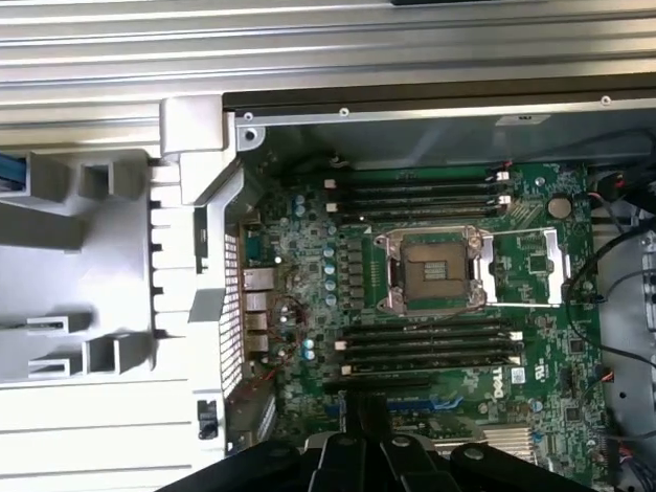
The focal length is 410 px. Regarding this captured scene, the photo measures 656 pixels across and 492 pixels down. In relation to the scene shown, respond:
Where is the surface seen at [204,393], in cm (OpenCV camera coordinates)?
(-6.2, 7.4, 20.6)

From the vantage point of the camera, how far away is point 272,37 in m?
0.395

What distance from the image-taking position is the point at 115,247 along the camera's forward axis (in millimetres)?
375

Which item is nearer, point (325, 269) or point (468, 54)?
point (325, 269)

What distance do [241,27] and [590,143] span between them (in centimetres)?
32.4

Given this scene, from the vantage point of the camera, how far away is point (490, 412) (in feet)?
1.167

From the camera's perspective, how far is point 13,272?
372 millimetres

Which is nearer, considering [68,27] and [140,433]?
[140,433]

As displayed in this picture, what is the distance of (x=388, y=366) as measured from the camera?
0.341 metres

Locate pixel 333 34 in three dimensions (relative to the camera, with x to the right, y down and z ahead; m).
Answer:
(0.005, -0.204, 0.396)

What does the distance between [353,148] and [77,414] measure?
33.9cm

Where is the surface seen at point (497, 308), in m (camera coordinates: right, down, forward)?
(0.149, 0.055, 0.359)

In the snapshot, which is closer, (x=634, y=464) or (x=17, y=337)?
(x=634, y=464)

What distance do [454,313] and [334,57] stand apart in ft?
0.867

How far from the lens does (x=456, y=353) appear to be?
345 millimetres

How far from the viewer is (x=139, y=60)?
392 millimetres

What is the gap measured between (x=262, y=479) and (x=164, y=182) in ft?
1.132

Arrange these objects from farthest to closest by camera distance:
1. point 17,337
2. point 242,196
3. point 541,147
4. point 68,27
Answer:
1. point 68,27
2. point 17,337
3. point 541,147
4. point 242,196

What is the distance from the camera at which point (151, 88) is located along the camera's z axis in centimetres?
39.1

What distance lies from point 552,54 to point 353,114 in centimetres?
29.6

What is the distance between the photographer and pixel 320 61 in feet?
1.294

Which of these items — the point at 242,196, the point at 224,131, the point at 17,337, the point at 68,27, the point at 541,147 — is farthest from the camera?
the point at 68,27

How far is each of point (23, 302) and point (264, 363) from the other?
0.230 metres
